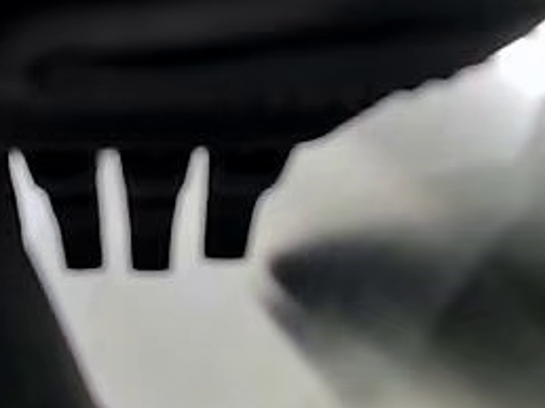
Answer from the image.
the surface at (442, 191) camera range: 0.16 m.
shallower of the surface at (503, 197) and the surface at (254, 64): The surface at (254, 64).
the surface at (400, 170) z-depth: 0.17 m.
shallower of the surface at (467, 138) and the surface at (123, 286): The surface at (467, 138).
range to the surface at (267, 337): 0.18 m.
